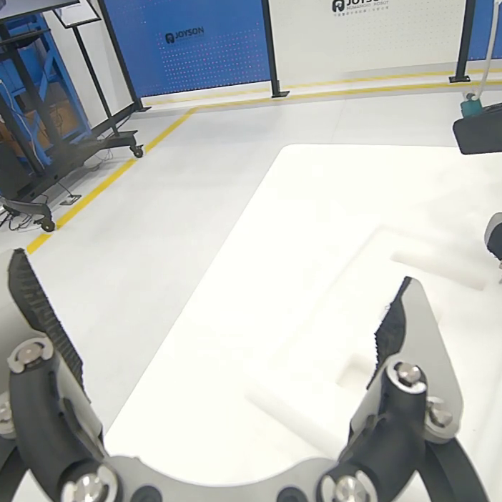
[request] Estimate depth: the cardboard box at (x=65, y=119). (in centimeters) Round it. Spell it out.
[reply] two hundred eighty-three centimetres
